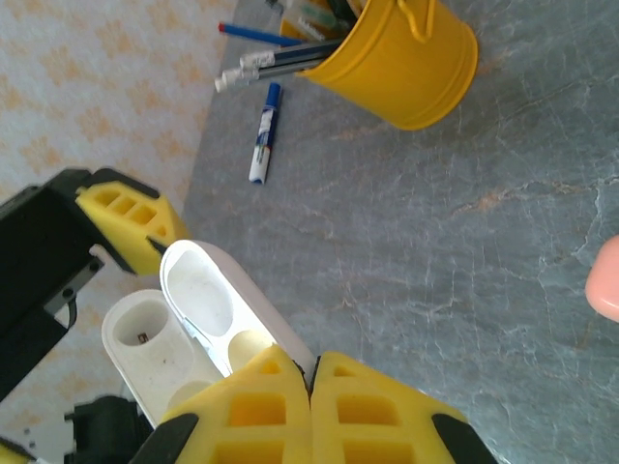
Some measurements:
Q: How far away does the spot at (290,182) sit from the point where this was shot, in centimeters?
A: 43.8cm.
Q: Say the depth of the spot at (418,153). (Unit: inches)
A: Roughly 12.1in from the viewpoint.
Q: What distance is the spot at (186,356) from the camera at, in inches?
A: The camera is 4.9in from the spot at (186,356).
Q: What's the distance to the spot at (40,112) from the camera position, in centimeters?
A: Maybe 58.7cm.
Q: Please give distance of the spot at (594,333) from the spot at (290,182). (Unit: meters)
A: Straight line: 0.316m.
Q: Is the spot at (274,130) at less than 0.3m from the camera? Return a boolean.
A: False
